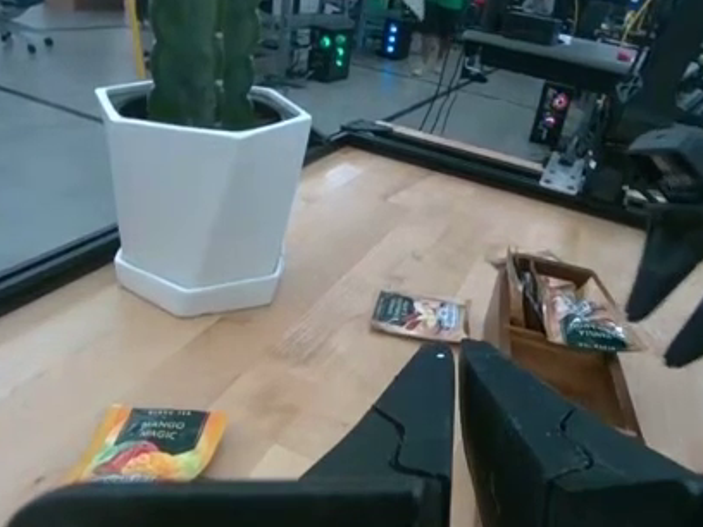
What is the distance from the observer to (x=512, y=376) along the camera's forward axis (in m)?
0.084

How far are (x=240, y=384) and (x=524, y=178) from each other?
21.39 inches

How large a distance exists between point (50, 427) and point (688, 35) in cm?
65.4

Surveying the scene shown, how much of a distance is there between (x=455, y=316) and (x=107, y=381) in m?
0.254

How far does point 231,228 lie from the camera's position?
37.9cm

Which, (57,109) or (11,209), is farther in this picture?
(57,109)

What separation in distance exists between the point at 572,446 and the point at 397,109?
3330 mm

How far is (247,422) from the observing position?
12.79 inches

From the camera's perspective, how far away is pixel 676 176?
306 millimetres

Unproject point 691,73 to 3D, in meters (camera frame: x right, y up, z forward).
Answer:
(0.383, 0.215, 0.591)

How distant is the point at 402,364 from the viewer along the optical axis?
390mm

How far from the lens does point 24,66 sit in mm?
3688

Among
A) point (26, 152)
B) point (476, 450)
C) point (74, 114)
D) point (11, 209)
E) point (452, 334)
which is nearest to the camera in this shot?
point (476, 450)

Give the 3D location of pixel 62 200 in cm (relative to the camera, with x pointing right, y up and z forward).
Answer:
(-107.7, 23.7, 218.0)

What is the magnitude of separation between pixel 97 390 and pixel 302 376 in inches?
4.69

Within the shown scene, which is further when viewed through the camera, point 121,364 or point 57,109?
point 57,109

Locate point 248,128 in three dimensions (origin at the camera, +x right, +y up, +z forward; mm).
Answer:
(-68, 91, 382)

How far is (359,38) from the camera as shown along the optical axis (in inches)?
158.29

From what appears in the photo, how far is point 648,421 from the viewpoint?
36.7 centimetres

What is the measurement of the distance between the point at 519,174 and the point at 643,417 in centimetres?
47.0

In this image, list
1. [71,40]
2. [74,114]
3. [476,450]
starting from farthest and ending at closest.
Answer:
[71,40] > [74,114] > [476,450]

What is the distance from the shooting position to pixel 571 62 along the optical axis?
3.572 ft
